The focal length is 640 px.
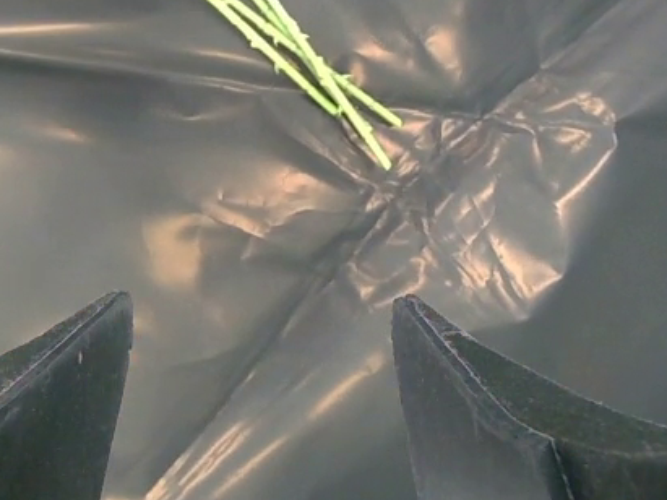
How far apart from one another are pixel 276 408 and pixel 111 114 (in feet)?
0.65

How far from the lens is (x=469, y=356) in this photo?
4.21 inches

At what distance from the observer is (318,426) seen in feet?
1.30

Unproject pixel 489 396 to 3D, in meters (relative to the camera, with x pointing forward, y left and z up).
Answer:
(0.089, -0.021, -0.020)

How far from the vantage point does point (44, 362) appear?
99 mm

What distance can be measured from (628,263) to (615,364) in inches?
2.75

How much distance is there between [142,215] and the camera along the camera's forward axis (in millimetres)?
347

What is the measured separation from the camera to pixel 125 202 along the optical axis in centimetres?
34.4

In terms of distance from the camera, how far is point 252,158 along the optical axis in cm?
36.1

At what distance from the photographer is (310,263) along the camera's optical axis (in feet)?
1.25

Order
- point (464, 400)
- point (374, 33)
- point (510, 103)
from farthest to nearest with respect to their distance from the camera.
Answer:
1. point (510, 103)
2. point (374, 33)
3. point (464, 400)

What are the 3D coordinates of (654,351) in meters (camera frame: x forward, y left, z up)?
(0.460, -0.223, -0.070)

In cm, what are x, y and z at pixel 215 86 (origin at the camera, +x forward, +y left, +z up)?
(34.9, 6.7, 9.1)

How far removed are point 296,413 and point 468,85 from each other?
0.744ft

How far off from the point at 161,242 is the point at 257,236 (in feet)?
0.18

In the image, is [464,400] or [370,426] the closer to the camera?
[464,400]

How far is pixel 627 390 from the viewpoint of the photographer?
0.46 meters

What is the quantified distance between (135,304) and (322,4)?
20.1cm

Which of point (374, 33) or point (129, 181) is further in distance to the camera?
point (374, 33)

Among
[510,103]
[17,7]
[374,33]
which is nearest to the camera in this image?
[17,7]

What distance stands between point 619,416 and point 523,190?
1.140 ft

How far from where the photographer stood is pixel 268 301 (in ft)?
1.23
